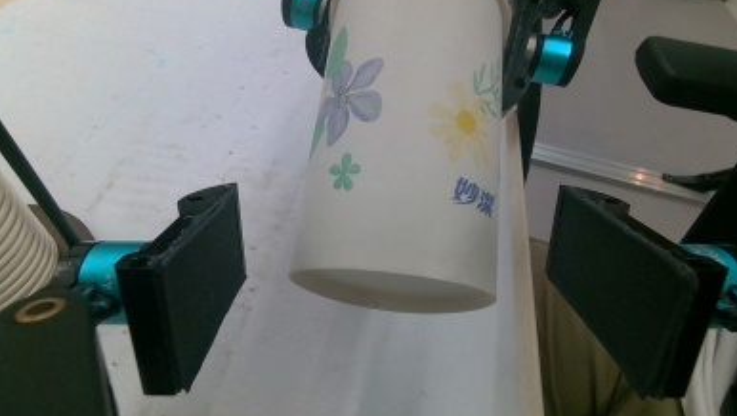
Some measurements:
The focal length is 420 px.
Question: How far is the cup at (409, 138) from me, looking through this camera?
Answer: 10 centimeters

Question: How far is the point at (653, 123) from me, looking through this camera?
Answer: 136 centimeters

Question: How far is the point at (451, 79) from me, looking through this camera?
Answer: 10 centimeters

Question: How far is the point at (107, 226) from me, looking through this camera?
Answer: 24 centimeters

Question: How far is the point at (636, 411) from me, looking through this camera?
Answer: 29 centimeters

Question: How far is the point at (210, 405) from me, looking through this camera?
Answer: 19 centimeters

